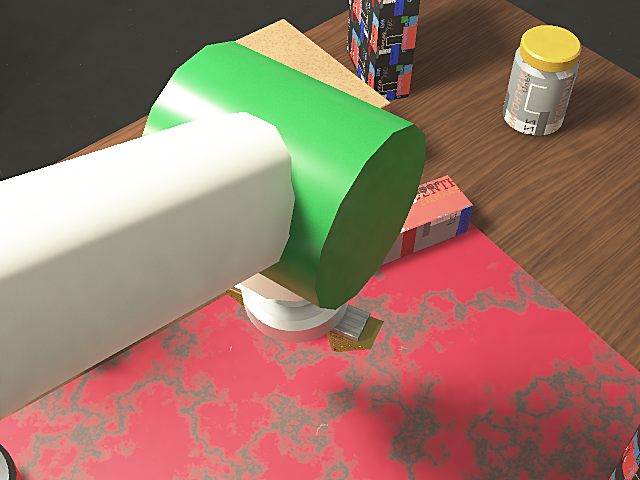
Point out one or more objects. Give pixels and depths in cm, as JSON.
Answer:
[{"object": "jar", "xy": [542, 80], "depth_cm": 84.4}]

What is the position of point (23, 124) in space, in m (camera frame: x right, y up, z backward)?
(-0.687, 0.267, -2.096)

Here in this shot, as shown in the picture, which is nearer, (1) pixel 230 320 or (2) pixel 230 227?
(2) pixel 230 227

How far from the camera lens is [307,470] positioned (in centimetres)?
66.1

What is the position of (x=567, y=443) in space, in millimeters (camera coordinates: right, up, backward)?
(186, -153, -679)

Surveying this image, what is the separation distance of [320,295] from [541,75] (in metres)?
0.49

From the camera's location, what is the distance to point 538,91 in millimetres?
854

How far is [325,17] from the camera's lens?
2386 mm

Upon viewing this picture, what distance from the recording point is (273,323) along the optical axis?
1.830 feet

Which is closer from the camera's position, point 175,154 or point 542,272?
point 175,154

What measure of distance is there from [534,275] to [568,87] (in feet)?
0.64

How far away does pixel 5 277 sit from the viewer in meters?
0.29

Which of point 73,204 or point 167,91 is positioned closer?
point 73,204

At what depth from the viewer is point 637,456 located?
0.59 meters

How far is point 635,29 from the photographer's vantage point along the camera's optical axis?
2376 millimetres

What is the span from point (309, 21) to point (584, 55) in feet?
4.82

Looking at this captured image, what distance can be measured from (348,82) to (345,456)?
1.111 feet

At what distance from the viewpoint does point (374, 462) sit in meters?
0.67
